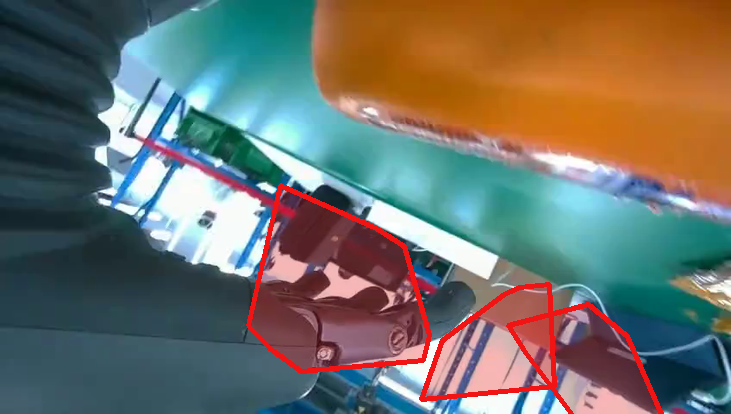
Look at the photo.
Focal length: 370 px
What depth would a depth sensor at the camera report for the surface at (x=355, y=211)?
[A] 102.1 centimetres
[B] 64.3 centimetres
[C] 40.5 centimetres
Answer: A
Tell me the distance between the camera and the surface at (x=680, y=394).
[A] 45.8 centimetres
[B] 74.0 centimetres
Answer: A
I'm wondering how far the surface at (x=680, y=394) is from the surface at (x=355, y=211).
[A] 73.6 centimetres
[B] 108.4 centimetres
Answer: A
